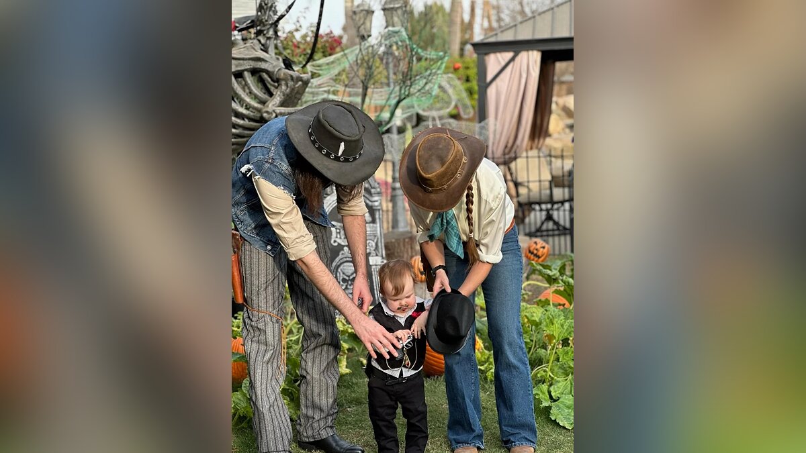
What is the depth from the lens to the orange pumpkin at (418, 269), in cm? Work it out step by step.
Edges: (414, 256), (421, 282)
Real size parallel to the image plane ≈ 23.6 cm
Size in the image = √((421 - 414)² + (282 - 256)²) = 27 px
Focal length ≈ 750 px
Depth = focal length × real size / size in the image = 750 × 23.6 / 27 = 655.6 cm
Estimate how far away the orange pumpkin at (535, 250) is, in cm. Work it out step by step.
Edges: (524, 250), (550, 250)
Real size parallel to the image plane ≈ 25.5 cm
Size in the image = 550 - 524 = 26 px
Depth = focal length × real size / size in the image = 750 × 25.5 / 26 = 735.6 cm
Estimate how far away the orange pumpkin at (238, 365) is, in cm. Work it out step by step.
Edges: (239, 337), (239, 384)
Real size parallel to the image plane ≈ 26.8 cm
Size in the image = 384 - 337 = 47 px
Depth = focal length × real size / size in the image = 750 × 26.8 / 47 = 427.7 cm
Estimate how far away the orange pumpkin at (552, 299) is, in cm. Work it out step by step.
Edges: (539, 294), (570, 305)
Real size parallel to the image plane ≈ 25.3 cm
Size in the image = √((570 - 539)² + (305 - 294)²) = 33 px
Depth = focal length × real size / size in the image = 750 × 25.3 / 33 = 575.0 cm
